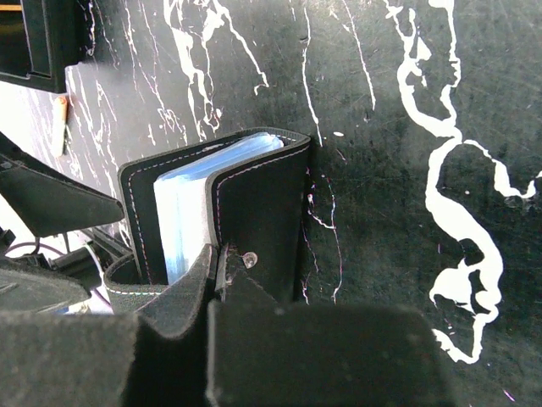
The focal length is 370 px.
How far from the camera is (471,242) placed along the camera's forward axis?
13.0 cm

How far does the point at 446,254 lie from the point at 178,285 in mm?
97

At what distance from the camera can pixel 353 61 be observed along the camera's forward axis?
137 millimetres

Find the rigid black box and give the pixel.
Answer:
(28,47)

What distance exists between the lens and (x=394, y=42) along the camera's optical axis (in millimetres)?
125

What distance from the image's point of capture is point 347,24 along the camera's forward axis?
134mm

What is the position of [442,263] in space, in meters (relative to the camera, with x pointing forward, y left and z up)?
(0.140, -0.063, -0.022)

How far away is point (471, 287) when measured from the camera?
13.6 centimetres

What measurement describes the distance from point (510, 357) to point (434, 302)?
29mm

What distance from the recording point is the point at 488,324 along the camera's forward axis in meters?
0.136

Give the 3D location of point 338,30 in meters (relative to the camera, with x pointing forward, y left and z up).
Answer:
(0.138, -0.024, 0.063)

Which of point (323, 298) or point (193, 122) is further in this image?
point (193, 122)

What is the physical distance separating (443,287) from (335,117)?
0.254ft

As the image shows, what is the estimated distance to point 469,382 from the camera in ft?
0.491

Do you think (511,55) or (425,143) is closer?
(511,55)

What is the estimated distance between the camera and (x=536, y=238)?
0.381 feet

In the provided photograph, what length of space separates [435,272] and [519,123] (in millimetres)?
60

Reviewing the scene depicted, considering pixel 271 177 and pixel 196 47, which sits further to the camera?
pixel 196 47
